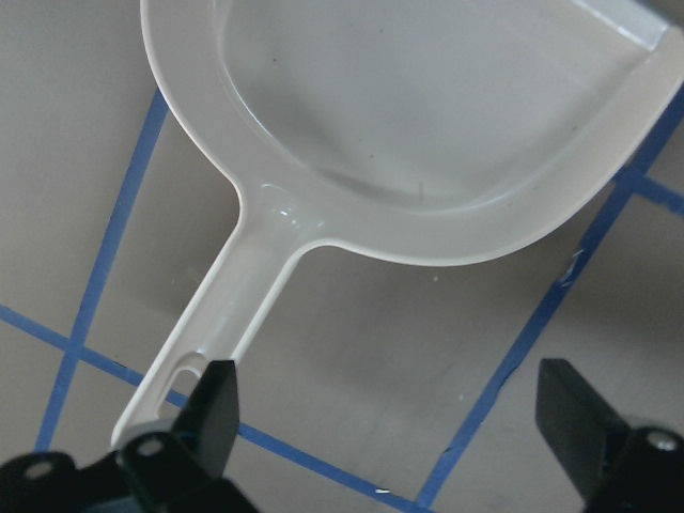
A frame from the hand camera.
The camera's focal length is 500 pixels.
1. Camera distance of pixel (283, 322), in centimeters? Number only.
26.7
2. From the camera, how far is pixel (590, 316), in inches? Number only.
9.8
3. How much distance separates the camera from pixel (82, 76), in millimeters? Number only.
243
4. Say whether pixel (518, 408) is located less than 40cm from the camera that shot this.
yes
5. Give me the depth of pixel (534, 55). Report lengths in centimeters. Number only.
21.6
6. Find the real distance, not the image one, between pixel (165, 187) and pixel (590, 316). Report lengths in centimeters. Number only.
22.3
